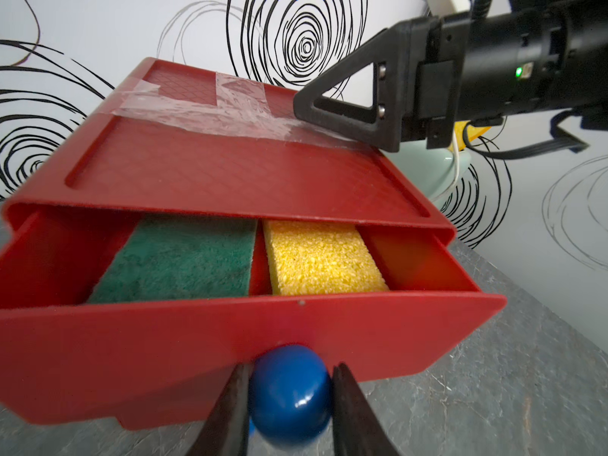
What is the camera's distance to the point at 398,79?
0.492 ft

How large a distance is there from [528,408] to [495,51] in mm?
398

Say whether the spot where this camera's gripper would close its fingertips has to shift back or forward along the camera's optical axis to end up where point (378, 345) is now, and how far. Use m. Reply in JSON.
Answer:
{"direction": "forward", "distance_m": 0.023}

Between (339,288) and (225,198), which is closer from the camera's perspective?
(225,198)

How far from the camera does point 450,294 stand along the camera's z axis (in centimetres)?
10.7

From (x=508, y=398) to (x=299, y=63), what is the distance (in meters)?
0.62

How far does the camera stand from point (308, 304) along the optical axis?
0.09m

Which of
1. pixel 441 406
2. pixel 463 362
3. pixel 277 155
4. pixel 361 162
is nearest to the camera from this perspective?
pixel 277 155

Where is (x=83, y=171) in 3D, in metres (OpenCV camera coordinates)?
(-0.087, -0.021, 0.095)

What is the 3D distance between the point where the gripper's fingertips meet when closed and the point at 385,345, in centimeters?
4.9

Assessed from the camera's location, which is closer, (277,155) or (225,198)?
(225,198)

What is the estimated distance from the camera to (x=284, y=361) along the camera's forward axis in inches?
3.47

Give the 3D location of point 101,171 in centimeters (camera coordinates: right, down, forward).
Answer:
(-8.2, -2.1, 9.8)

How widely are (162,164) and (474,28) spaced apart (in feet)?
0.63

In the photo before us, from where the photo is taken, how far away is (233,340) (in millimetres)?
89

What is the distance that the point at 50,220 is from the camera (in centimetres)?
9.7

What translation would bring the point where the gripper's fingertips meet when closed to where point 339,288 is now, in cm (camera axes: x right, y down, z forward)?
(2.4, -2.1, 4.2)

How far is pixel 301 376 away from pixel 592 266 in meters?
0.65

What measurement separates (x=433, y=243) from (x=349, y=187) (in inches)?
2.19

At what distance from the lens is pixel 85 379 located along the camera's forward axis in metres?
0.08

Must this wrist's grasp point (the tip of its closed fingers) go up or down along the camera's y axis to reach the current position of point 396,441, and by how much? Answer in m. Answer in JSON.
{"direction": "down", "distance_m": 0.153}

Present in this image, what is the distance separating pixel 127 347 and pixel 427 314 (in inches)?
4.44

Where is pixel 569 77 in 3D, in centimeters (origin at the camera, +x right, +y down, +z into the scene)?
(15.2, -8.1, 15.6)

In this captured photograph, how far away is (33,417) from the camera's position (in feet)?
0.30

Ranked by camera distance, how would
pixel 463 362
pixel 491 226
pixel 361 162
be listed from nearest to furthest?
pixel 361 162 < pixel 463 362 < pixel 491 226

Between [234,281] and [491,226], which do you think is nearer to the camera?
[234,281]

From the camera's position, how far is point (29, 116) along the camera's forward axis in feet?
1.11
